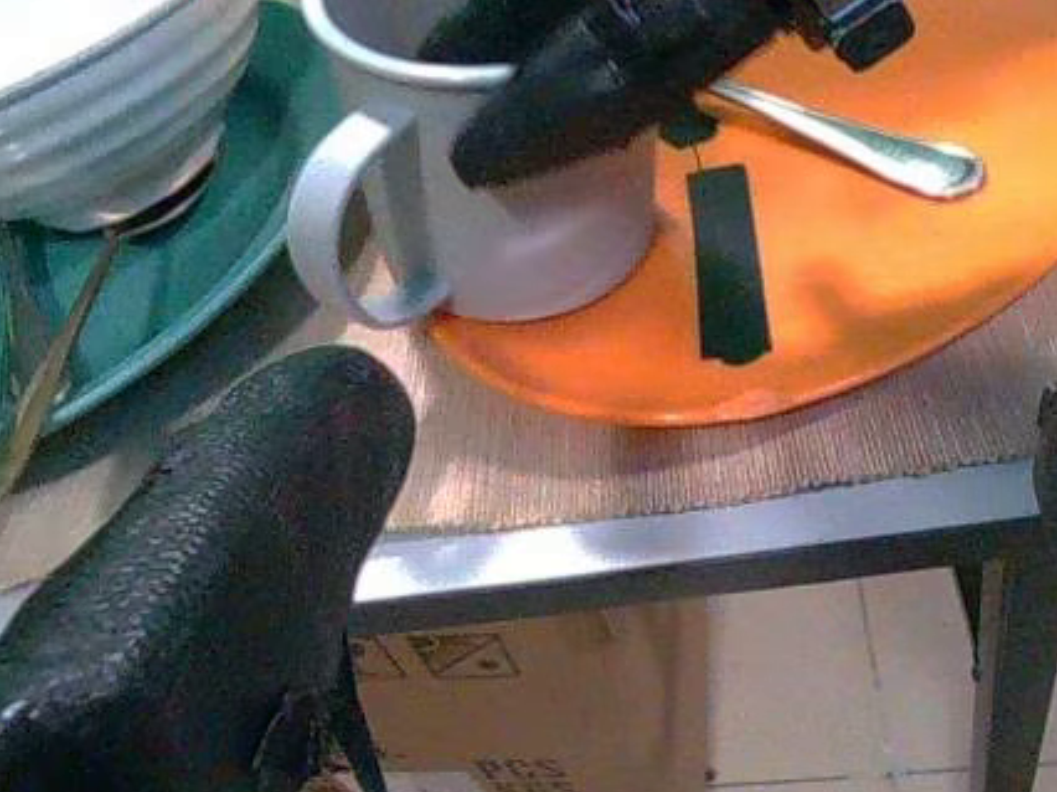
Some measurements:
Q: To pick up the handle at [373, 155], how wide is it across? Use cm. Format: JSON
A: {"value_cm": 3.2}
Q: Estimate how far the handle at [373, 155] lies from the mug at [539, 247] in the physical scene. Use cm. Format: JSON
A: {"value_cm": 4.6}
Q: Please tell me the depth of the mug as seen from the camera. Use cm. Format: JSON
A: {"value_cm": 24.0}
